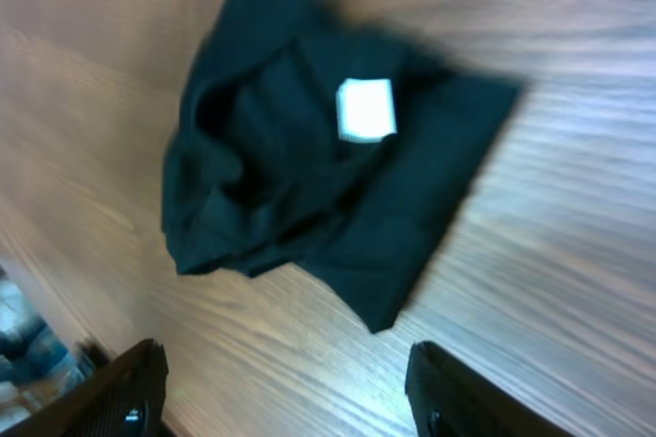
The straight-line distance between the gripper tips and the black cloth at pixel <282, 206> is 125 millimetres.
